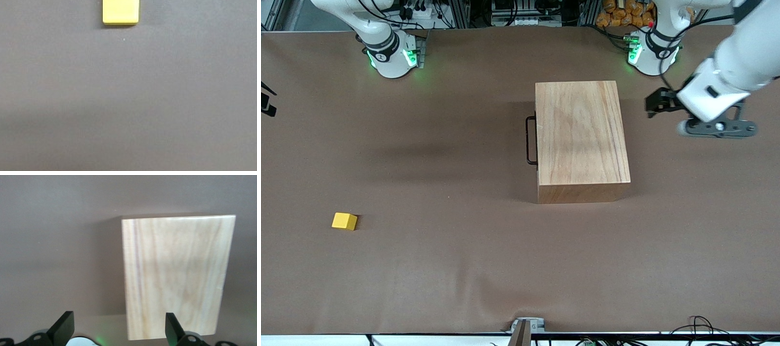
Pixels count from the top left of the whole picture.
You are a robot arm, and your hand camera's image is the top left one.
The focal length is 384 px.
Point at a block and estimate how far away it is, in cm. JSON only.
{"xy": [121, 4], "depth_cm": 53.1}
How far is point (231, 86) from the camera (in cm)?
58.7
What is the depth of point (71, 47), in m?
0.585
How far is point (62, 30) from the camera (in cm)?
58.0
